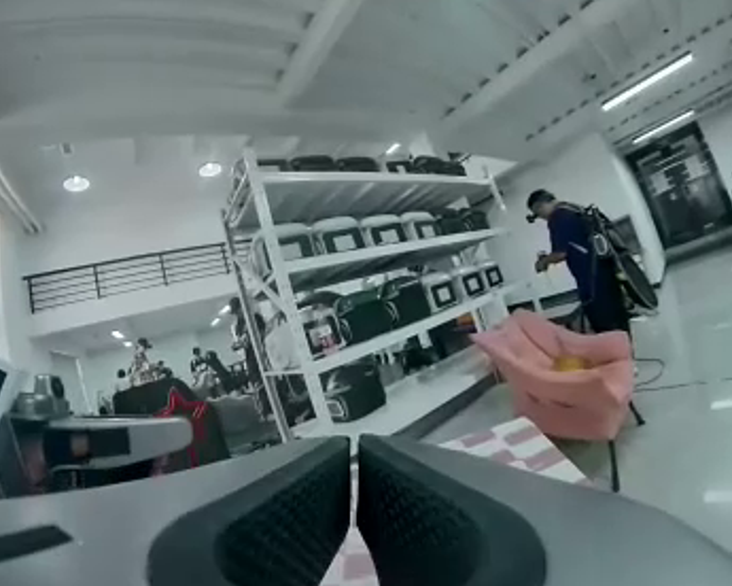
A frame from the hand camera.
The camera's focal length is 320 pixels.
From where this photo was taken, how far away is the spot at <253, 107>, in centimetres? 196.5 centimetres.
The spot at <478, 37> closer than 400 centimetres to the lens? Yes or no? Yes.
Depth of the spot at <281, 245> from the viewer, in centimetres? 145.3 centimetres.
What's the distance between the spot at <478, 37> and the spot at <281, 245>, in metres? 2.291 metres.
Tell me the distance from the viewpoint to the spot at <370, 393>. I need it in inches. 61.5 inches.
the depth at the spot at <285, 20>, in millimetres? 1512 millimetres.
